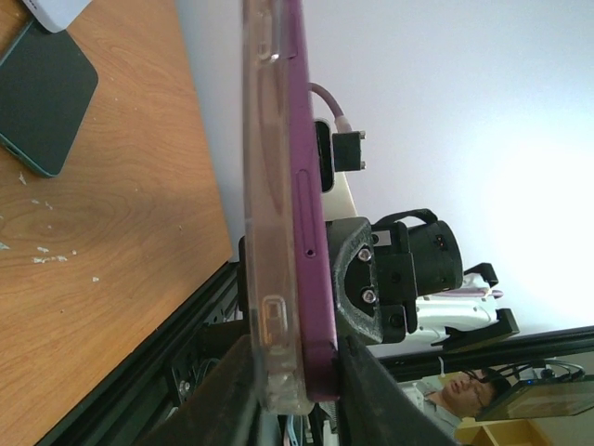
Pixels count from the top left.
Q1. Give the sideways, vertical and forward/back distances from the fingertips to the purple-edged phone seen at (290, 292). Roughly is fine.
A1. left by 2 millimetres; up by 24 millimetres; back by 4 millimetres

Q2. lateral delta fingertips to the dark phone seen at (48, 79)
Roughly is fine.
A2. left by 201 millimetres

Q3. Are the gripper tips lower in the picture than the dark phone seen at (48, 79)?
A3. yes

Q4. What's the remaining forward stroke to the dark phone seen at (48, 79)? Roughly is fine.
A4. 237 millimetres

